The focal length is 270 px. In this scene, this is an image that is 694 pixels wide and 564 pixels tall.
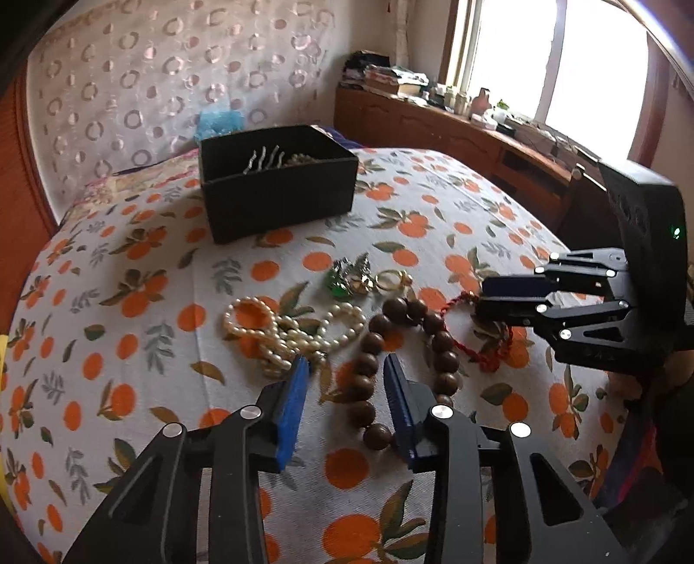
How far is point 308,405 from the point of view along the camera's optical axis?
128 mm

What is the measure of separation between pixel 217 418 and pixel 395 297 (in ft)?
0.41

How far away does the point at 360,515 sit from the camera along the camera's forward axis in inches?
3.67

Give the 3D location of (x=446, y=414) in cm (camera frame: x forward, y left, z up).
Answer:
(7.3, -3.1, -3.7)

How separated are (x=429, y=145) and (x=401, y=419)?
162.9 centimetres

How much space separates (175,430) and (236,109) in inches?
86.03

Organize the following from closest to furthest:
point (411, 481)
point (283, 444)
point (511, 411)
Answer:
point (283, 444) < point (411, 481) < point (511, 411)

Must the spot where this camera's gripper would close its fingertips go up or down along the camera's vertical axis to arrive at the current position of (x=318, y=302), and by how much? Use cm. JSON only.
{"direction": "up", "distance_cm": 3.0}

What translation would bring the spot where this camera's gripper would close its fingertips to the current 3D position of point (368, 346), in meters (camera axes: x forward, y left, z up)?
(0.016, -0.012, 0.006)

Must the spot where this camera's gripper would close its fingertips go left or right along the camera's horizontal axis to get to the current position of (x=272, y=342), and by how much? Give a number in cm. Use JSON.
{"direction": "left", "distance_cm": 4.0}

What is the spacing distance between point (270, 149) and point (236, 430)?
0.939 ft

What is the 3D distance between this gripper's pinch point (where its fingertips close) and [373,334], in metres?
0.03

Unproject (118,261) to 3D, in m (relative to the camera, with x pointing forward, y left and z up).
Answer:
(0.175, 0.207, 0.031)

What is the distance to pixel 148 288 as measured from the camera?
0.529 ft

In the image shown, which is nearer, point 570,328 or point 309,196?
point 570,328

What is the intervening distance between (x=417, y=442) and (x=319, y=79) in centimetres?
236.6

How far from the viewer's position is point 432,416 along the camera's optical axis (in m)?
0.07

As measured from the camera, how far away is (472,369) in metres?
0.15

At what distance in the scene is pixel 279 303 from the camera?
168mm

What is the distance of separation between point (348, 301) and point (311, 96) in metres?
2.23

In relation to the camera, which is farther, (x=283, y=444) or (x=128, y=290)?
(x=128, y=290)

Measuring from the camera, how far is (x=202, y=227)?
0.693 ft

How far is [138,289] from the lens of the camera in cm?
15.9

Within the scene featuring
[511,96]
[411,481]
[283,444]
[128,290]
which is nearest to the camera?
[283,444]

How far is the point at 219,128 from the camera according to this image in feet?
4.87

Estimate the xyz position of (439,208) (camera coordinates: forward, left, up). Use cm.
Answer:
(27.3, -10.3, 9.6)

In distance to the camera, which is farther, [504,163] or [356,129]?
[356,129]
